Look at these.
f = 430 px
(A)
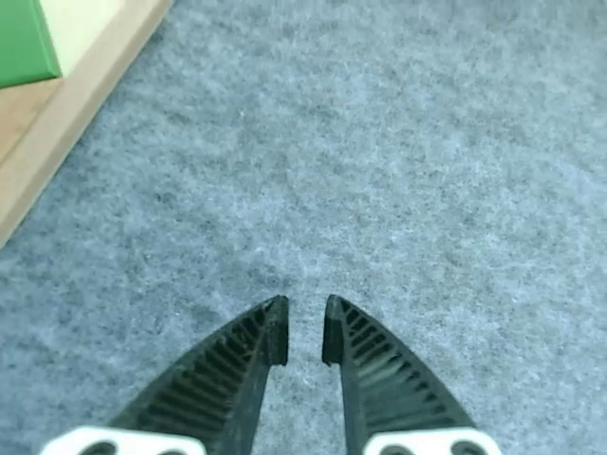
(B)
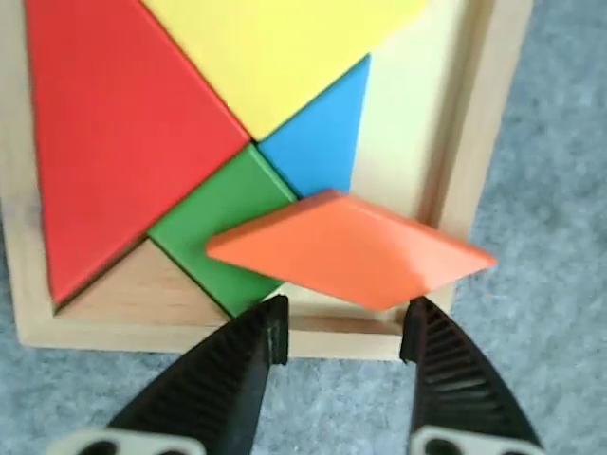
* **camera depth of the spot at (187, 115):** 10.2 centimetres
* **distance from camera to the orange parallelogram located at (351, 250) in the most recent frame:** 11.2 centimetres
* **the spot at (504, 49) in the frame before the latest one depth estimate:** 18.9 centimetres
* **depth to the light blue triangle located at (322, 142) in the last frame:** 10.9 centimetres
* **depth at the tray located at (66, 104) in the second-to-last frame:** 13.9 centimetres
